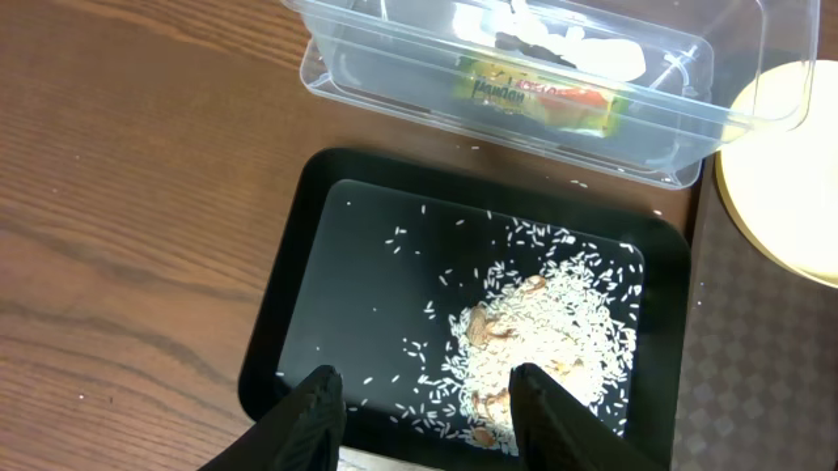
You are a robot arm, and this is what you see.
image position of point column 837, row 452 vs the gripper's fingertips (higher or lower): lower
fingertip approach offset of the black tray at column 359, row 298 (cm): 18.9
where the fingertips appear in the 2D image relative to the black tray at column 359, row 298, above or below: below
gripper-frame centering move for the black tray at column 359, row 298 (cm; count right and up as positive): -4.5, -10.6
